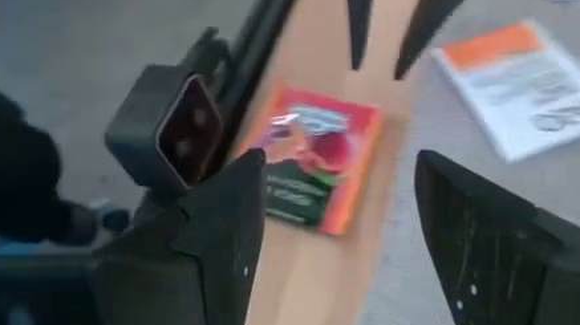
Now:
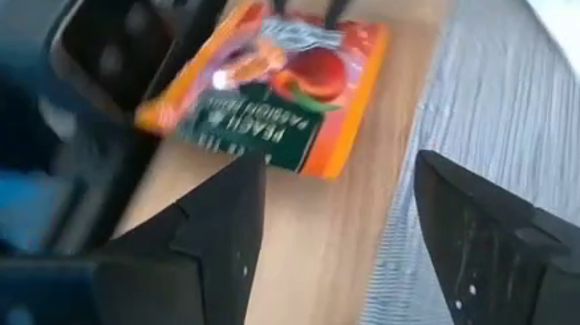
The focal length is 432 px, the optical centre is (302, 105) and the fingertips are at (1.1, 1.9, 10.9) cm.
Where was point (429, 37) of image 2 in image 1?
[402, 127]
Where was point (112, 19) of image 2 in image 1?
[188, 118]
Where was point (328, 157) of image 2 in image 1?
[338, 218]
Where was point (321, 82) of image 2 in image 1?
[333, 160]
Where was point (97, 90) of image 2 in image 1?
[174, 171]
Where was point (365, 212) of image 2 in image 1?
[364, 256]
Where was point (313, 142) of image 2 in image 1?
[328, 207]
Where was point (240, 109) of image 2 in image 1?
[279, 182]
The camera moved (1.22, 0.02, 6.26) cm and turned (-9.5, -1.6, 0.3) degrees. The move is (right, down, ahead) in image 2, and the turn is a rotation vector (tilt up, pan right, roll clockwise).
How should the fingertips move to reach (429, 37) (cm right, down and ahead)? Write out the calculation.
Match in image 1: (402, 127)
Lens distortion: small, but the point shifts too little to triangulate reliably
Depth ≈ 16.4 cm
Right of the camera = (x − centre x) × depth ÷ focal length = (429 − 302) × 16.4 ÷ 432 = 4.8 cm
Down from the camera = (y − centre y) × depth ÷ focal length = (37 − 105) × 16.4 ÷ 432 = -2.6 cm
From the fingertips = (right, down, depth) − fingertips = (4.8, -2.6, 16.4) − (1.1, 1.9, 10.9) = (3.7, -4.5, 5.5) cm
Is that point where the fingertips would close? no
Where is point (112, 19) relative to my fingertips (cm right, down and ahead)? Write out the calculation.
Match in image 1: (188, 118)
Lens distortion: small
Corrected for the turn = (188, 118) rotated by (9.5, 1.6, -0.3) degrees = (200, 47)
Parallax in x = 200 − 112 = 88 px
Pixels from centre = 200 − 302 = -102 px
Depth = (focal length × move right − pixels from centre × move ahead) ÷ parallax = (432 × 1.22 − (-102) × 6.26) ÷ 88 = (527.04 − (-638.52)) ÷ 88 = 1165.56 ÷ 88 = 13.2 cm
Right of the camera = (x − centre x) × depth ÷ focal length = (112 − 302) × 13.2 ÷ 432 = -5.8 cm
Down from the camera = (y − centre y) × depth ÷ focal length = (19 − 105) × 13.2 ÷ 432 = -2.6 cm
From the fingertips = (right, down, depth) − fingertips = (-5.8, -2.6, 13.2) − (1.1, 1.9, 10.9) = (-6.9, -4.5, 2.3) cm
Is that point where the fingertips would close? no
